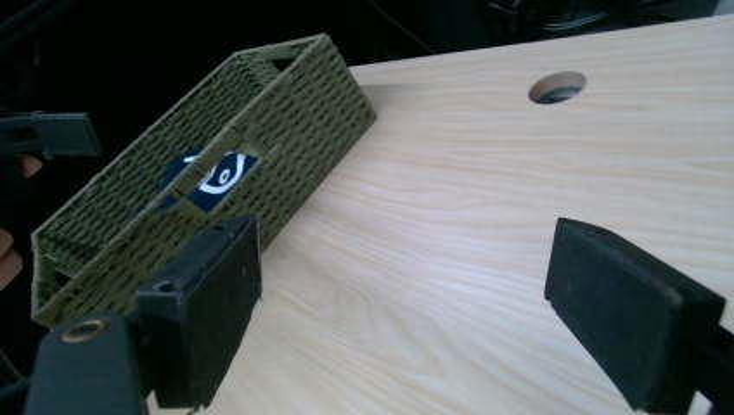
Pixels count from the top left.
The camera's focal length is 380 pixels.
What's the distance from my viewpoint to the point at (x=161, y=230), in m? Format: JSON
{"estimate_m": 0.342}

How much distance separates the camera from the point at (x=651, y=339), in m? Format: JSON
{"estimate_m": 0.064}

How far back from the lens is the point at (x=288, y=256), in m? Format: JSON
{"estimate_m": 0.388}

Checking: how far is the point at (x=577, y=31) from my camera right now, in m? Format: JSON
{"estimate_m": 1.526}

